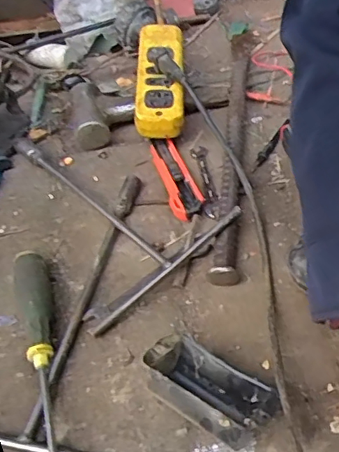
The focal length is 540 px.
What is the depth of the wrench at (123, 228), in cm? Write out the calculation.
Edges: (20, 139), (102, 334)
Real size parallel to the image plane ≈ 22.9 cm
Apparent size = √((102 - 20)² + (334 - 139)²) = 212 px
Depth = focal length · real size / apparent size = 540 · 22.9 / 212 = 58.3 cm
